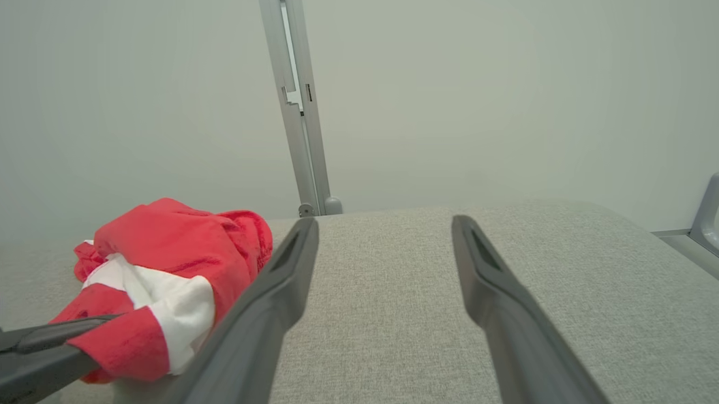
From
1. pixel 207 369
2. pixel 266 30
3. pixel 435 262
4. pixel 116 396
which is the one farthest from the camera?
pixel 266 30

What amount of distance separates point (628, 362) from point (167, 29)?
71.7 centimetres

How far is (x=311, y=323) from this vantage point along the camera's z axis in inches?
10.86

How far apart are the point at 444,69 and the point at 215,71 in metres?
0.39

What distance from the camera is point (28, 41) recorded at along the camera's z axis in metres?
0.56

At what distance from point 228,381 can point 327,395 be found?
18.5cm

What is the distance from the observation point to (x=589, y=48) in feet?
1.79

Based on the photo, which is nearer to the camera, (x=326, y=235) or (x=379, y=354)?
(x=379, y=354)

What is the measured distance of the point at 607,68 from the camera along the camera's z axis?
0.56m

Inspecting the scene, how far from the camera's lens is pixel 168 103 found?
0.60 metres

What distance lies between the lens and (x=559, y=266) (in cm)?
31.7

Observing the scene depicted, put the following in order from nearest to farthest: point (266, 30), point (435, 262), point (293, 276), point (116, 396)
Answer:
point (293, 276) < point (116, 396) < point (435, 262) < point (266, 30)

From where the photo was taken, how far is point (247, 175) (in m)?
0.65

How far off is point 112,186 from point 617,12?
975 millimetres

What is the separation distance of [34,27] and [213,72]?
31.2 centimetres

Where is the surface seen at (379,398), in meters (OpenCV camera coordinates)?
(0.013, 0.127, 0.216)

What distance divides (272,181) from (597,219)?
0.53m

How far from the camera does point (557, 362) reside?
6.1cm

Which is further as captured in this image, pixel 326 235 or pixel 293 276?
pixel 326 235

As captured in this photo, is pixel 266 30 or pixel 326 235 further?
pixel 266 30

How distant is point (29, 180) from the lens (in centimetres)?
68.5

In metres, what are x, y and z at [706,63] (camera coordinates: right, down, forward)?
(0.613, -0.246, 0.541)

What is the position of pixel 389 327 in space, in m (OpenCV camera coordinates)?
(0.024, 0.099, 0.265)
